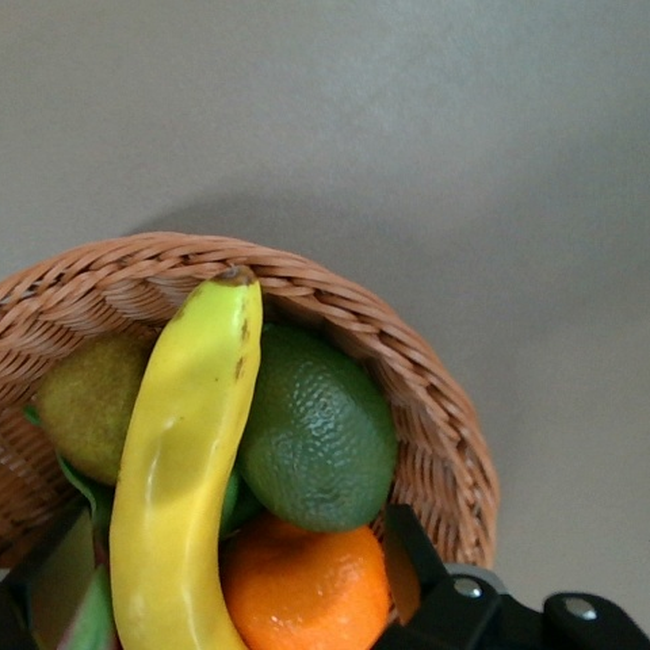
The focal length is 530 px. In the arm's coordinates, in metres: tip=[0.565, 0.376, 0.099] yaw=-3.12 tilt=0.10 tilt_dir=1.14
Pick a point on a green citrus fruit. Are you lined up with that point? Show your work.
Green citrus fruit: at (316, 427)
Where the gripper would land: (247, 466)
Gap right in the picture ≈ 0.025 m
Gap up in the picture ≈ 0.017 m
Picture right, in the arm's axes = (cos(yaw), sin(yaw)) = (cos(-3.12), sin(-3.12)) = (-1.000, -0.022)
Picture up, in the arm's axes = (-sin(yaw), cos(yaw)) = (0.022, -1.000)
Move = gap right × picture right + gap up × picture up = 0.025 × (-1.000, -0.022) + 0.017 × (0.022, -1.000) = (-0.025, -0.018) m
Target = tip + move = (0.565, 0.376) + (-0.025, -0.018) = (0.540, 0.358) m
Length of the move = √((-0.025)² + (-0.018)²) = 0.031 m
Lined up (within 0.02 m)? 0.031 ≥ 0.02, so no
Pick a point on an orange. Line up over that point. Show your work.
Orange: at (310, 588)
Where the gripper would land: (247, 466)
Gap right in the picture ≈ 0.024 m
Gap up in the picture ≈ -0.051 m
Picture right, in the arm's axes = (cos(yaw), sin(yaw)) = (cos(-3.12), sin(-3.12)) = (-1.000, -0.022)
Picture up, in the arm's axes = (-sin(yaw), cos(yaw)) = (0.022, -1.000)
Move = gap right × picture right + gap up × picture up = 0.024 × (-1.000, -0.022) + (-0.051) × (0.022, -1.000) = (-0.025, 0.050) m
Target = tip + move = (0.565, 0.376) + (-0.025, 0.050) = (0.540, 0.426) m
Length of the move = √((-0.025)² + 0.050²) = 0.056 m
Lined up already (within 0.02 m)? 0.056 ≥ 0.02, so no
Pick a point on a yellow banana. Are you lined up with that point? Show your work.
Yellow banana: at (180, 474)
Where the gripper would land: (247, 466)
Gap right in the picture ≈ -0.020 m
Gap up in the picture ≈ 0.010 m
Picture right, in the arm's axes = (cos(yaw), sin(yaw)) = (cos(-3.12), sin(-3.12)) = (-1.000, -0.022)
Picture up, in the arm's axes = (-sin(yaw), cos(yaw)) = (0.022, -1.000)
Move = gap right × picture right + gap up × picture up = -0.020 × (-1.000, -0.022) + 0.010 × (0.022, -1.000) = (0.020, -0.010) m
Target = tip + move = (0.565, 0.376) + (0.020, -0.010) = (0.585, 0.366) m
Length of the move = √(0.020² + (-0.010)²) = 0.022 m
Lined up (within 0.02 m)? 0.022 ≥ 0.02, so no
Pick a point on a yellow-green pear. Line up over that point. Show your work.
Yellow-green pear: at (95, 406)
Where the gripper would land: (247, 466)
Gap right in the picture ≈ -0.058 m
Gap up in the picture ≈ 0.022 m
Picture right, in the arm's axes = (cos(yaw), sin(yaw)) = (cos(-3.12), sin(-3.12)) = (-1.000, -0.022)
Picture up, in the arm's axes = (-sin(yaw), cos(yaw)) = (0.022, -1.000)
Move = gap right × picture right + gap up × picture up = -0.058 × (-1.000, -0.022) + 0.022 × (0.022, -1.000) = (0.058, -0.021) m
Target = tip + move = (0.565, 0.376) + (0.058, -0.021) = (0.623, 0.355) m
Length of the move = √(0.058² + (-0.021)²) = 0.062 m
Lined up already (within 0.02 m)? 0.062 ≥ 0.02, so no
